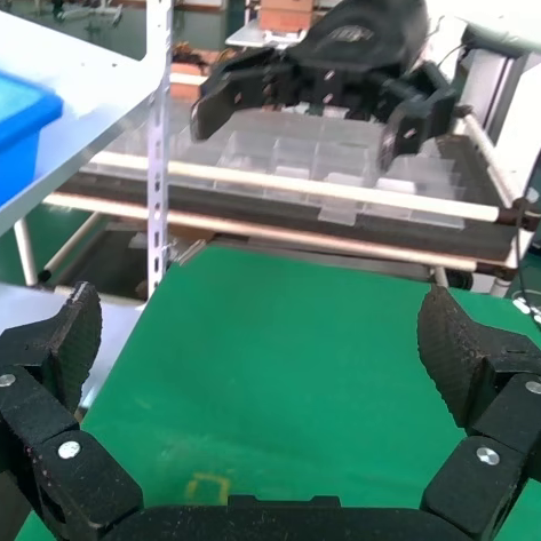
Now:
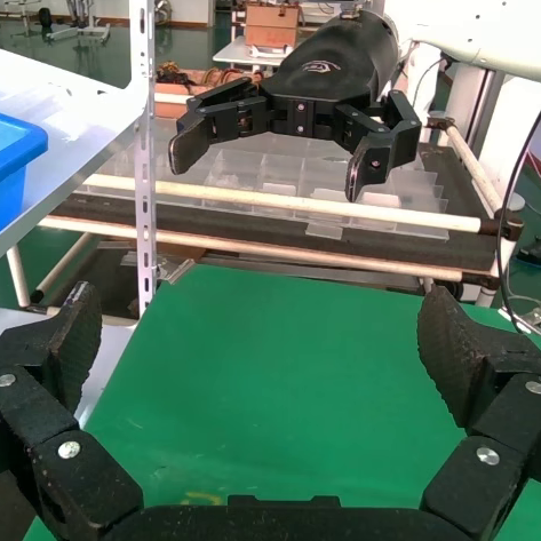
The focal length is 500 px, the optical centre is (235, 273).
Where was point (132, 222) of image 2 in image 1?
[143, 201]
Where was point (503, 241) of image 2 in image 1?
[521, 231]
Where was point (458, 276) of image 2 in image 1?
[472, 266]
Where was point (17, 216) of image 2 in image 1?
[29, 185]
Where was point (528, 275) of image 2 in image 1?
[540, 269]
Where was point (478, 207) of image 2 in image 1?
[495, 196]
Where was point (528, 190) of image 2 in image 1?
out of view
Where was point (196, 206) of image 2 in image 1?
[207, 188]
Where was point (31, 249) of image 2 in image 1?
[38, 228]
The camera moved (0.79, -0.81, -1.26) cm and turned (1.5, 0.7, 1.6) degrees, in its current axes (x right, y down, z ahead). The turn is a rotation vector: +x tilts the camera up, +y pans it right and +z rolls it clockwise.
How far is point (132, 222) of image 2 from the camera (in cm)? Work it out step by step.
In image 1: (143, 201)
Lens distortion: small
Corrected for the turn = (143, 201) rotated by (-1.5, -0.7, -1.6) degrees = (135, 217)
Shift in y = 217 - 222 = -5 px, too small to triangulate
Depth ≈ 107.5 cm
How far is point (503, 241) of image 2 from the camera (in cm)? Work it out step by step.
In image 1: (521, 231)
Lens distortion: small
Corrected for the turn = (521, 231) rotated by (-1.5, -0.7, -1.6) degrees = (511, 237)
Shift in x = 511 - 503 = 8 px, too small to triangulate
Depth ≈ 92.8 cm
